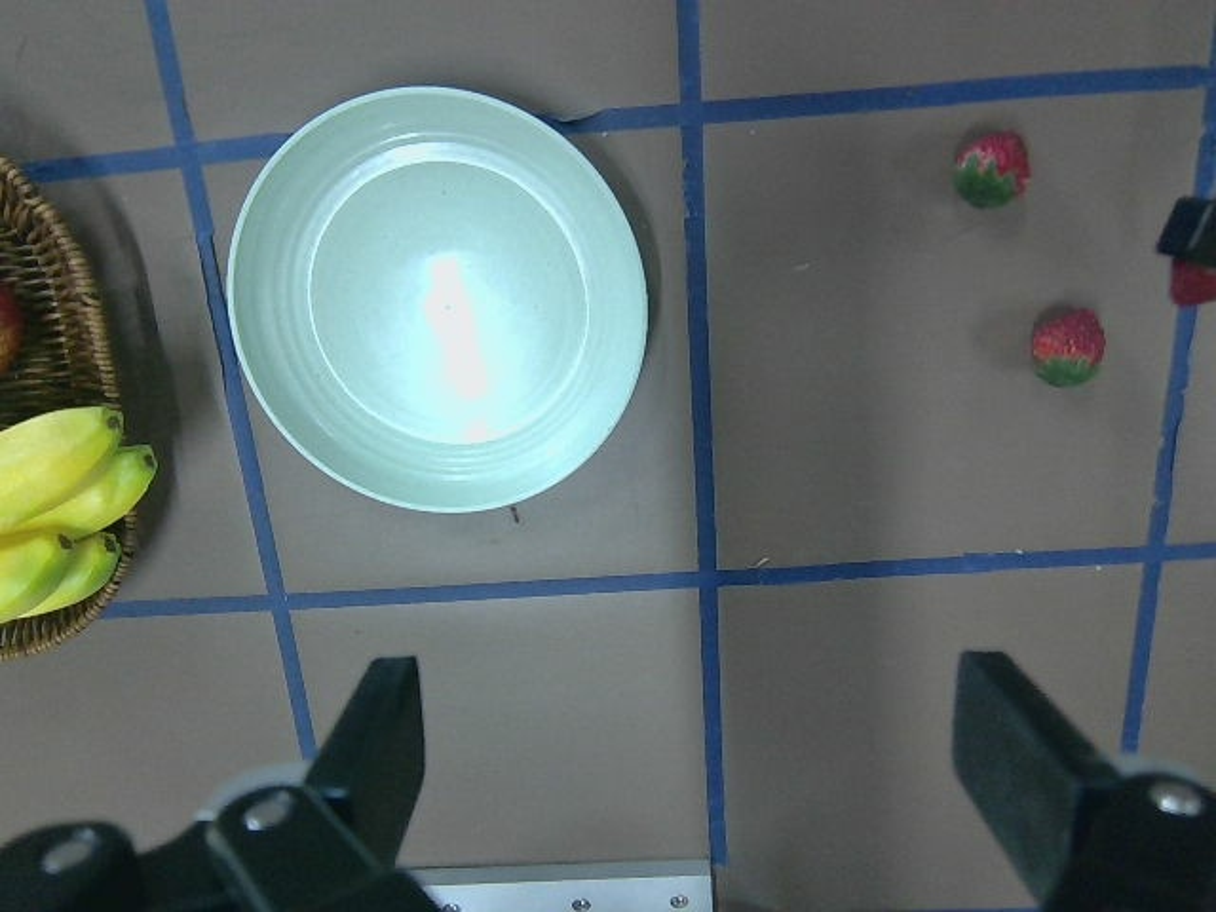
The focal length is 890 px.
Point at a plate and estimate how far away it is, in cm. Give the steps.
Position in the image: (437, 284)
Edge pixels: (437, 88), (437, 510)
Apparent size = 510 - 88 = 422 px
Actual size: about 19.6 cm
Distance = focal length * actual size / apparent size = 890 * 19.6 / 422 = 41.3 cm
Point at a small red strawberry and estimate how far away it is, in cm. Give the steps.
Position in the image: (994, 162)
Edge pixels: (955, 176), (1028, 164)
Apparent size = sqrt((1028 - 955)^2 + (176 - 164)^2) = 74 px
Actual size: about 3.1 cm
Distance = focal length * actual size / apparent size = 890 * 3.1 / 74 = 37.3 cm
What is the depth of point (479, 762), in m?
0.524
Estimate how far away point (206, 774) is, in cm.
53.1
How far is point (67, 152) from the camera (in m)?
0.420
